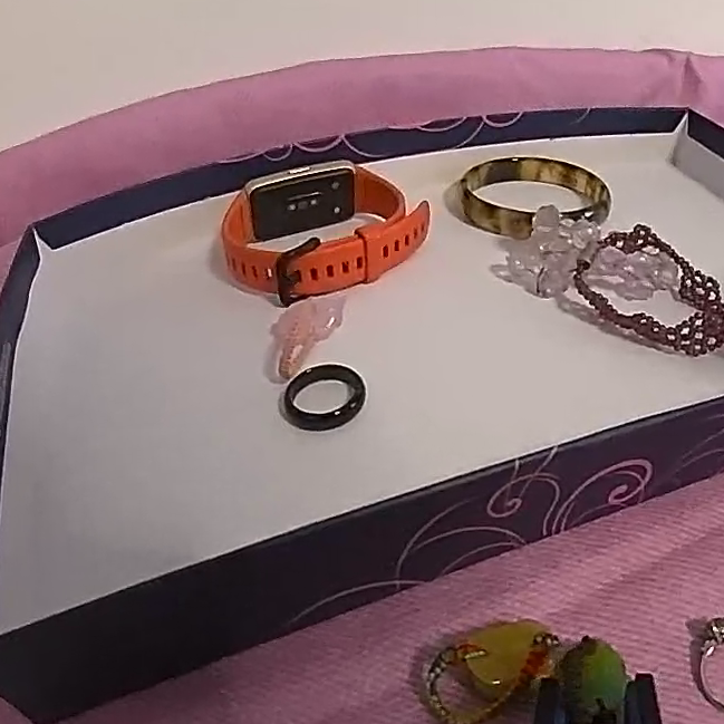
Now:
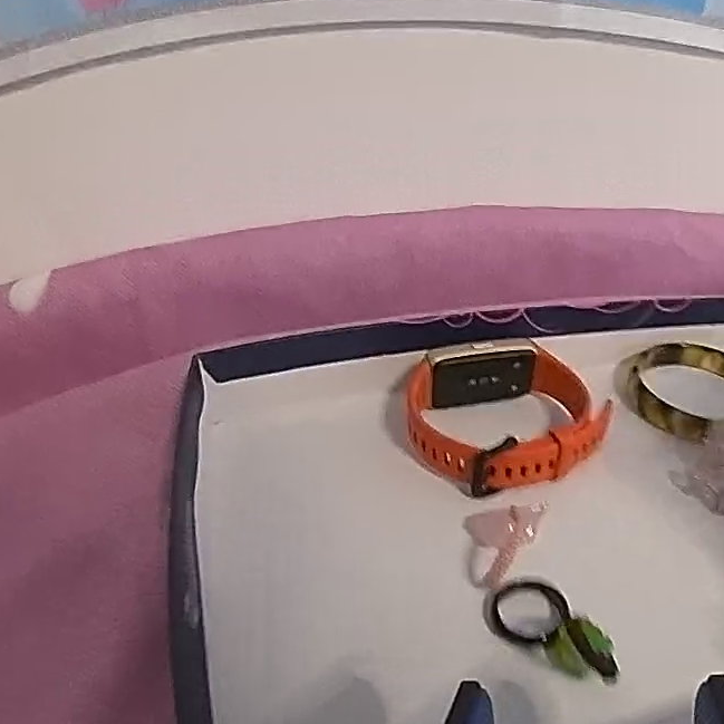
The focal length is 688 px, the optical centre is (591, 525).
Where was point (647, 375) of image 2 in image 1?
[479, 188]
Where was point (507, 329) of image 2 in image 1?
[326, 156]
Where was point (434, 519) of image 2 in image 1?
[241, 329]
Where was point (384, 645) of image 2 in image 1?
[177, 445]
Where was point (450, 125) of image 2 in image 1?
out of view
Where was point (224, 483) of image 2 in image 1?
[52, 336]
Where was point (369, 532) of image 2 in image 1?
[177, 350]
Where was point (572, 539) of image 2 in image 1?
[379, 329]
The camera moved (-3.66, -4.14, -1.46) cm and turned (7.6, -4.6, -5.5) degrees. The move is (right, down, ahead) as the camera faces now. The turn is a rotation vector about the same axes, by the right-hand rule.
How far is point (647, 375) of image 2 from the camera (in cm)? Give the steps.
In image 1: (479, 188)
Lens distortion: too large to triangulate
Estimated depth ≈ 29.2 cm
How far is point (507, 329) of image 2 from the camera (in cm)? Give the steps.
In image 1: (326, 156)
Lens distortion: too large to triangulate
Estimated depth ≈ 26.1 cm
